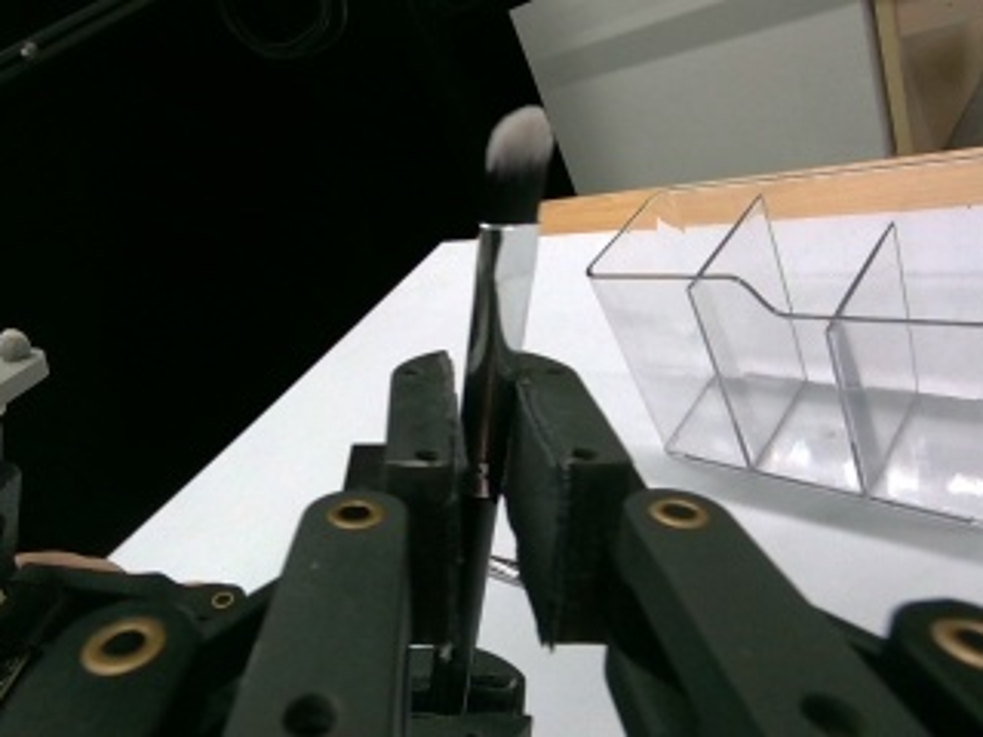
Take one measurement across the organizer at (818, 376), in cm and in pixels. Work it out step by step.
Real size ≈ 11.4 cm
Edges: (826, 173), (826, 486)
Apparent size = 486 - 173 = 313 px
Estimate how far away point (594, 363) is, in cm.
38.2
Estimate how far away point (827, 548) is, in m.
0.23
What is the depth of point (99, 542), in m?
1.24
